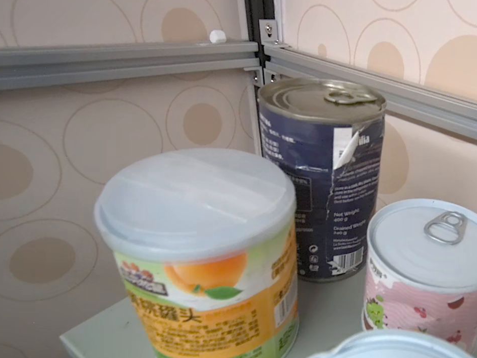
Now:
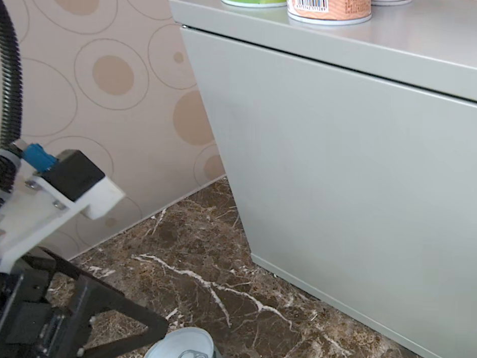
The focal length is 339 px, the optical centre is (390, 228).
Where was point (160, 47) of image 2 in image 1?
hidden
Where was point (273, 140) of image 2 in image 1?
out of view
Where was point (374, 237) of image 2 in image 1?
out of view
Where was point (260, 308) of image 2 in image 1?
out of view
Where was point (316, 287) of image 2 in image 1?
out of view
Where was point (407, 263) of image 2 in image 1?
out of view
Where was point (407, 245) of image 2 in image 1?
out of view
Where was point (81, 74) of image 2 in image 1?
out of view
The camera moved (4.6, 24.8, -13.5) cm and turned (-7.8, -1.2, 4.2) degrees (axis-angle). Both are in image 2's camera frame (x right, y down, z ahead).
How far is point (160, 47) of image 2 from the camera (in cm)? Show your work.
Same point in image 1: hidden, so can't triangulate
Depth ≈ 60.0 cm
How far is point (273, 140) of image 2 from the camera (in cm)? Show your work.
Same point in image 1: out of view, so can't triangulate
Depth ≈ 36.3 cm
